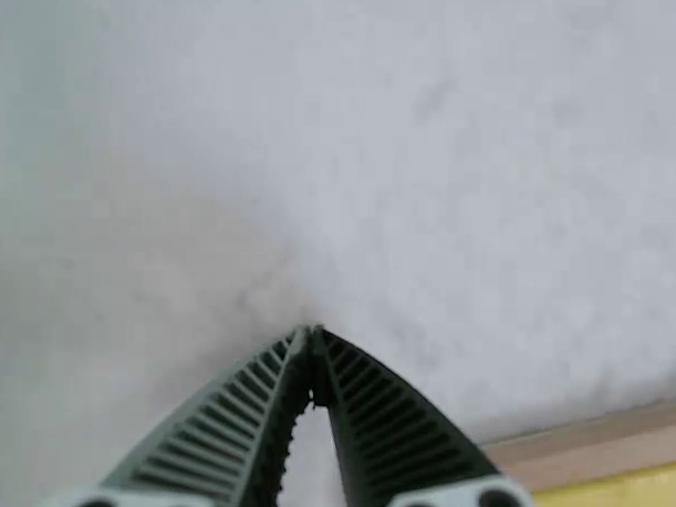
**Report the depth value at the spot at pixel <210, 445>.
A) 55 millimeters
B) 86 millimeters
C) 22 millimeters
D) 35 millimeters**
B

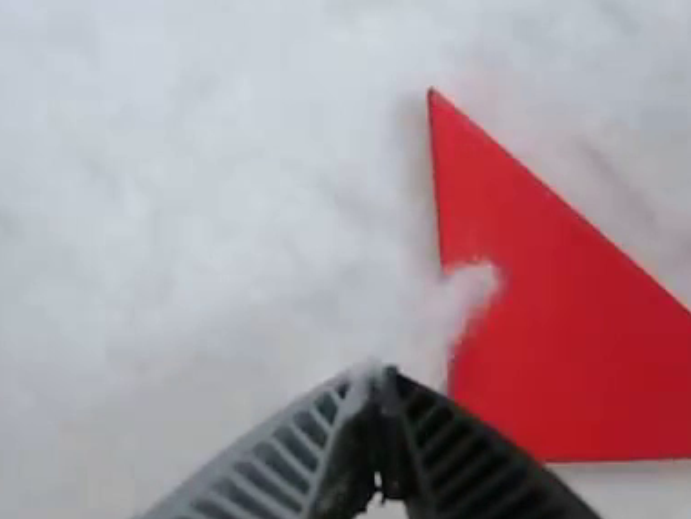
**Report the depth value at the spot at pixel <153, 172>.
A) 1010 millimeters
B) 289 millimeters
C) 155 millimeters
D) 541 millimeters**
C

